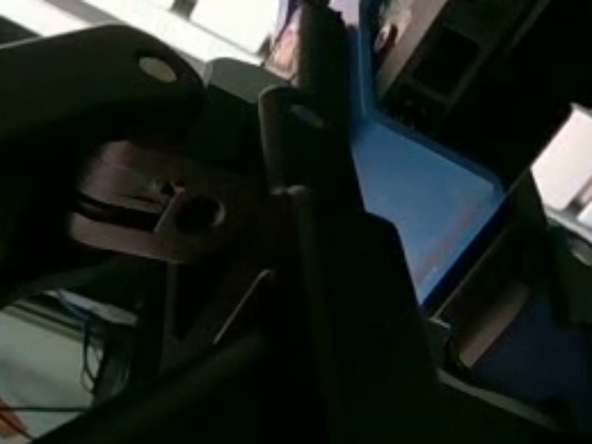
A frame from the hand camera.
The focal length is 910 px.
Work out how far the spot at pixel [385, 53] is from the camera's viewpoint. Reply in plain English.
Measured from the camera, the spot at pixel [385, 53] is 0.138m away.
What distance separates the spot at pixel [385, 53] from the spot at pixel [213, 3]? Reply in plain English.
Going straight from the spot at pixel [385, 53] to the spot at pixel [213, 3] covers 0.241m.
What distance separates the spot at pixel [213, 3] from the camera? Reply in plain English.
Relative to the camera, the spot at pixel [213, 3] sits at a depth of 0.365m.
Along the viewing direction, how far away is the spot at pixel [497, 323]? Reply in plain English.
In camera coordinates, the spot at pixel [497, 323] has a depth of 0.124m.
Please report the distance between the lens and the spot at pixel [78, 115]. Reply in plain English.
The spot at pixel [78, 115] appears at a camera distance of 0.097m.
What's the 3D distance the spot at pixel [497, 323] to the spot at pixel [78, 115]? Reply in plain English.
The spot at pixel [78, 115] lies at a distance from the spot at pixel [497, 323] of about 0.063m.
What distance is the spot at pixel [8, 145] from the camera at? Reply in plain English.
Judging by eye, the spot at pixel [8, 145] is 0.089m from the camera.
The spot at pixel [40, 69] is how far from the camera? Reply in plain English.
Looking through the camera, the spot at pixel [40, 69] is about 0.099m away.
